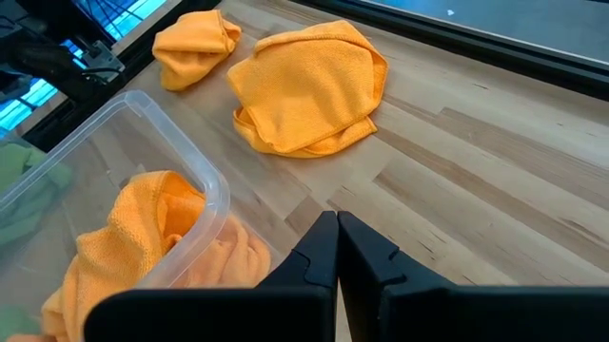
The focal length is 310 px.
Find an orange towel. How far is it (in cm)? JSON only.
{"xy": [307, 85], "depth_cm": 36.5}
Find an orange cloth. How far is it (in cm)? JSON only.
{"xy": [159, 204], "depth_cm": 27.8}
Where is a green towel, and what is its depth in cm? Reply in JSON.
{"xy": [22, 214], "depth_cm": 26.5}
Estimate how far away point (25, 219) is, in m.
0.269
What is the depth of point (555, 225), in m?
0.242
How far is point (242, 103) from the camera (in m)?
0.399
